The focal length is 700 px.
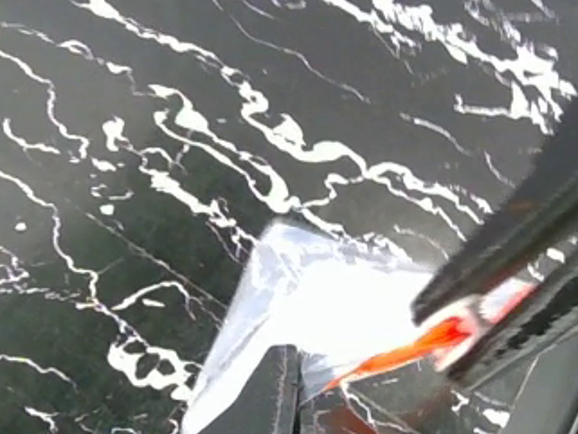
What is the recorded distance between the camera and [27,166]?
422 mm

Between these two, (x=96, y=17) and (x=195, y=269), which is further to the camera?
(x=96, y=17)

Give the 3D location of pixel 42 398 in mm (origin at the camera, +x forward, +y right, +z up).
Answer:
(359, -127, -94)

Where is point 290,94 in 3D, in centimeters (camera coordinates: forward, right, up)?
(46.6, 0.2, 7.9)

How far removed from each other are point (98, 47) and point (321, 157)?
0.162 metres

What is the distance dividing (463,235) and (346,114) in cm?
10.9

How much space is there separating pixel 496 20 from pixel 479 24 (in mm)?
14

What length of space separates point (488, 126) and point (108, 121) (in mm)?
245

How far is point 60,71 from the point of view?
1.496 feet

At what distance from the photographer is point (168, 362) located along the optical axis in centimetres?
37.4

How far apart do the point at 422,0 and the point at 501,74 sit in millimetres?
80

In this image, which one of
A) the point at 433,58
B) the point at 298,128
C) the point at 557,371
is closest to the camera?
the point at 557,371

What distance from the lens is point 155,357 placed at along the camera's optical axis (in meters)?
0.375

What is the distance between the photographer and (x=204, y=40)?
0.479 meters

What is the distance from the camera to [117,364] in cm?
37.1

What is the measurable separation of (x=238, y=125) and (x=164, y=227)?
0.085 meters

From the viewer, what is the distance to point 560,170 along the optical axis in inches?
4.28

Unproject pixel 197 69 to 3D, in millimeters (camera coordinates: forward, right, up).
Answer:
(468, -59, 95)

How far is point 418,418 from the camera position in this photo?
1.224 ft

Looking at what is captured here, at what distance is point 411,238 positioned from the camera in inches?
16.73

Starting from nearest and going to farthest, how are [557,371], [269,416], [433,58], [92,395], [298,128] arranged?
[269,416]
[92,395]
[557,371]
[298,128]
[433,58]

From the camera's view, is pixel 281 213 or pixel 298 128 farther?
pixel 298 128

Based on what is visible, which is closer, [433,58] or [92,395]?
[92,395]
